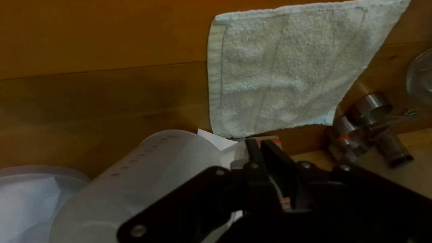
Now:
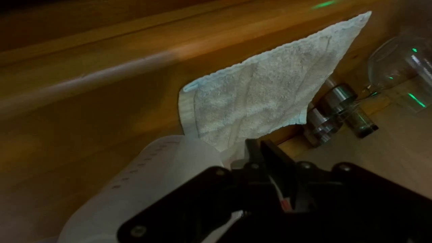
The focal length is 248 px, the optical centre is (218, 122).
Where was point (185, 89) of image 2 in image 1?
[217, 18]
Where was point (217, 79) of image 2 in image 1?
[248, 19]
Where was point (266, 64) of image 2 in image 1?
[297, 20]
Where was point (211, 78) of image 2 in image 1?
[242, 16]
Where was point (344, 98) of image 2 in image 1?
[376, 105]
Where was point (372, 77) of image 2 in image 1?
[410, 86]
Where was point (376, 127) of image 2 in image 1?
[411, 158]
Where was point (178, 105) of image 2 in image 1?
[208, 38]
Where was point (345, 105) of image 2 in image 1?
[378, 118]
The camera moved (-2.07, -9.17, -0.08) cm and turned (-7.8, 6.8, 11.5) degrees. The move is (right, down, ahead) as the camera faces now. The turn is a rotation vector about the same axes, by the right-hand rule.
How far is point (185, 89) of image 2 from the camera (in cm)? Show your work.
Match in image 1: (217, 18)
Lens distortion: small
Without the rotation = (217, 18) rotated by (7.8, -6.8, -11.5) degrees = (160, -20)
Disparity in y = -20 - 89 = -109 px
Pixels from centre = -20 - 122 = -142 px
Depth = (focal length * move down - pixels from centre * move ahead) / disparity = (248 * (-9.17) - (-142) * (-0.08)) / (-109) = (-2274.16 - 11.36) / (-109) = -2285.52 / (-109) = 21.0 cm
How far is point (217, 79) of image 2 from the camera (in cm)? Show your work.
Match in image 1: (248, 19)
Lens distortion: small
Without the rotation = (248, 19) rotated by (7.8, -6.8, -11.5) degrees = (194, -24)
Disparity in y = -24 - 79 = -103 px
Pixels from centre = -24 - 122 = -146 px
Depth = (focal length * move down - pixels from centre * move ahead) / disparity = (248 * (-9.17) - (-146) * (-0.08)) / (-103) = (-2274.16 - 11.68) / (-103) = -2285.84 / (-103) = 22.2 cm
